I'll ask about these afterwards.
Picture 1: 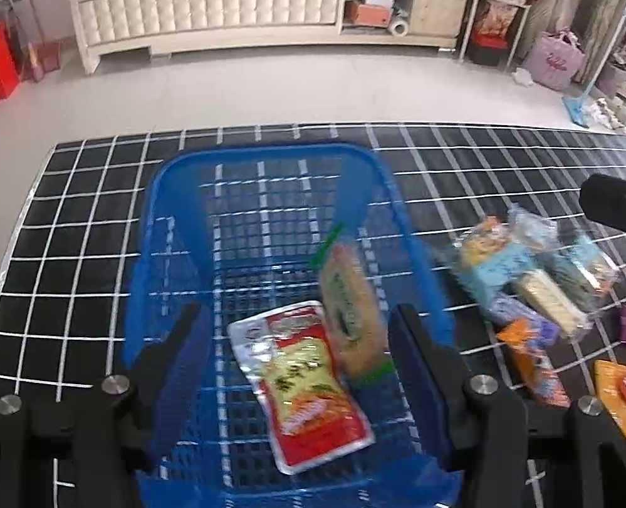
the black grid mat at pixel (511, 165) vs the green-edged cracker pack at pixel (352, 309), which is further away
The black grid mat
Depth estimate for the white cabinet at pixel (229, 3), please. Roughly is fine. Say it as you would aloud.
One hundred twenty centimetres
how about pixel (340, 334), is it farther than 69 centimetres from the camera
No
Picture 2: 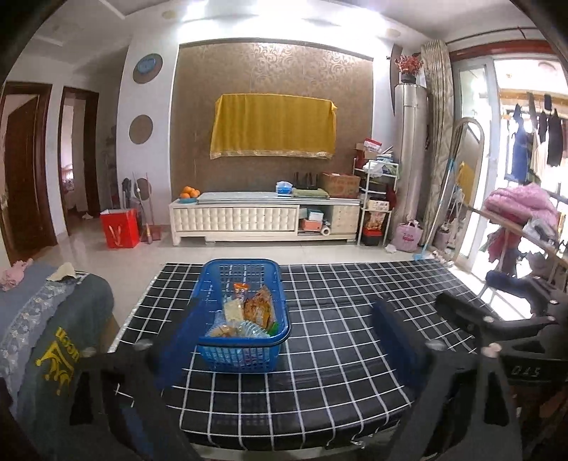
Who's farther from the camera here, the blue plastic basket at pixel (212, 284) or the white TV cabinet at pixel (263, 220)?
The white TV cabinet
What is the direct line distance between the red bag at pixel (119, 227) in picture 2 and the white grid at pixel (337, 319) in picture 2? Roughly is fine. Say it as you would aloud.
One hundred ninety-one centimetres
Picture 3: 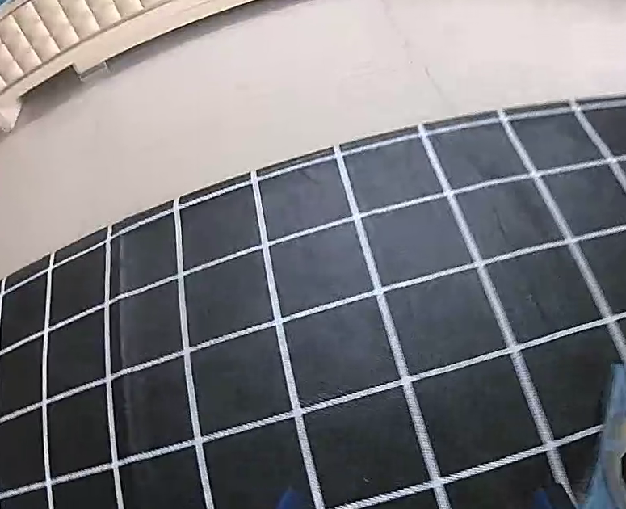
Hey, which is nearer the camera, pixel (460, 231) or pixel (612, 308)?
Pixel (612, 308)
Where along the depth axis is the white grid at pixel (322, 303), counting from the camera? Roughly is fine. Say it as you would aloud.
Twenty-three centimetres
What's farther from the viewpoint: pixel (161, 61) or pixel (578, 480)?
Pixel (161, 61)
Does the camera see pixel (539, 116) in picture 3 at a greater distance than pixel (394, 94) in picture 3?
No
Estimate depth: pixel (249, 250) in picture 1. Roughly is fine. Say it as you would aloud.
Thirty-five centimetres
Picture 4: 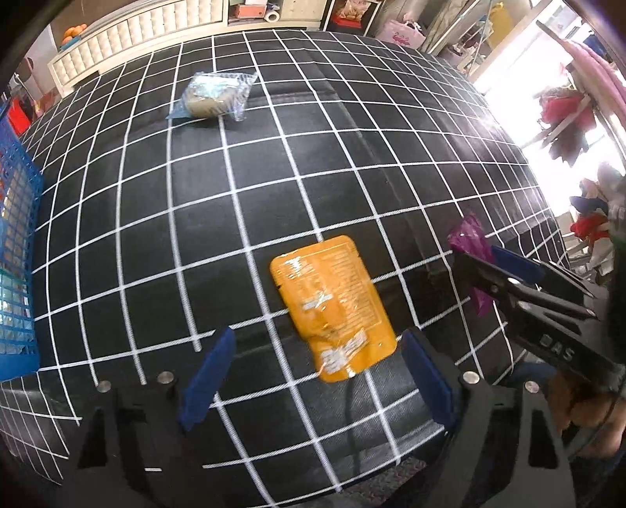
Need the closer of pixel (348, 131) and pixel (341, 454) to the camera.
Pixel (341, 454)
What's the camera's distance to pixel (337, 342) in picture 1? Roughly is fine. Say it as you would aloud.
Thirty centimetres
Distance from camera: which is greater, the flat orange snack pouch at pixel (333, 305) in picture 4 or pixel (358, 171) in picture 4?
Pixel (358, 171) in picture 4
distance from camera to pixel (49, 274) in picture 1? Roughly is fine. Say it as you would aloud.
Thirty-two centimetres
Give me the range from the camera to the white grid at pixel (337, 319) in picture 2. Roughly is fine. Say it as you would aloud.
Fifty centimetres
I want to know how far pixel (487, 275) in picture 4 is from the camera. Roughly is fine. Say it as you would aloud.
Twelve centimetres
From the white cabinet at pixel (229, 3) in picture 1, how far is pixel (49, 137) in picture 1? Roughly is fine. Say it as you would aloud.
Eighty-three centimetres
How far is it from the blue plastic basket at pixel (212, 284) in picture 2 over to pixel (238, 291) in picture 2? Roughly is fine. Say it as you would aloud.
Six centimetres
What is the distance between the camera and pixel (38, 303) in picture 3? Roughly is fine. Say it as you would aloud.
Twenty-eight centimetres
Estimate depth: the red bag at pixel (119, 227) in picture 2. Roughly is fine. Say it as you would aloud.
One hundred fifty centimetres
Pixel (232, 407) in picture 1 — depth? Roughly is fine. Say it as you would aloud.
Twenty-eight centimetres
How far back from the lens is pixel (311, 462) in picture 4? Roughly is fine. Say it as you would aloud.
Twelve centimetres
